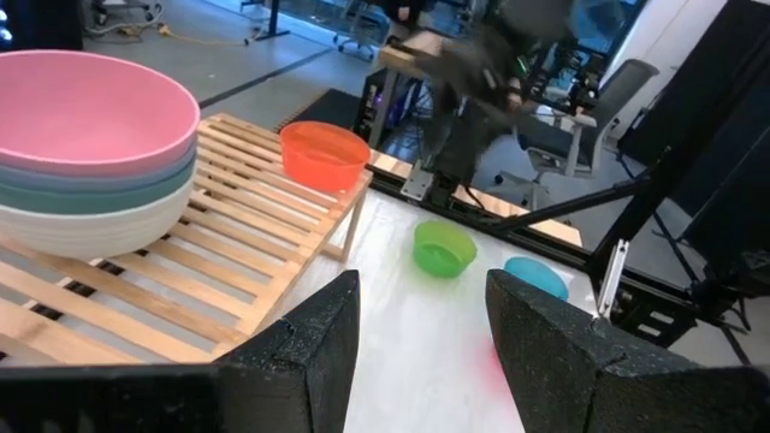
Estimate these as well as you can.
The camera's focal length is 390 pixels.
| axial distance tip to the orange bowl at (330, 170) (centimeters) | 38.6 |
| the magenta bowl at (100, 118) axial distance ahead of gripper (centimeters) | 23.7 |
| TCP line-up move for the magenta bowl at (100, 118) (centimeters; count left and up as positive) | [25.4, 2.6] |
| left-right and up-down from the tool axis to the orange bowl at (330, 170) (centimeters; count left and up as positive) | [8.5, -5.2] |
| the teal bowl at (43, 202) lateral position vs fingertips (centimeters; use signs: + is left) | 22.9 |
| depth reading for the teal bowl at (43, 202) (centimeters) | 24.3 |
